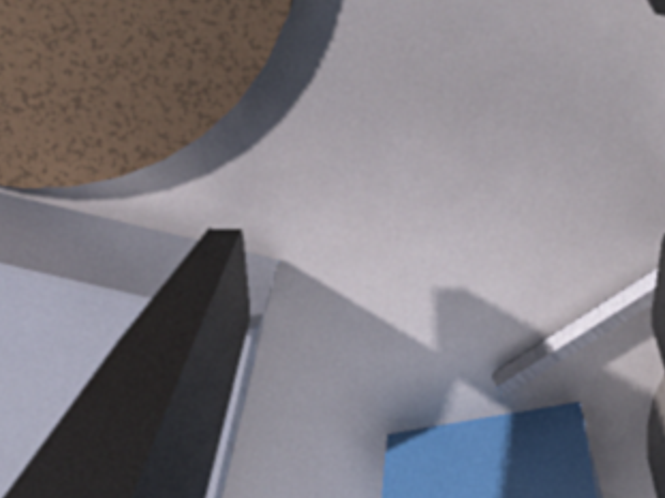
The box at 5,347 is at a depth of 16 centimeters.
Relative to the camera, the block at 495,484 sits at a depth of 17 centimeters.
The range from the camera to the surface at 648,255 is 16 centimeters.
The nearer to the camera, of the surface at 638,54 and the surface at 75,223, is the surface at 638,54.
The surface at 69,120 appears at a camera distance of 16 centimeters.
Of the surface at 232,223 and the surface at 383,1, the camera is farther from the surface at 232,223.
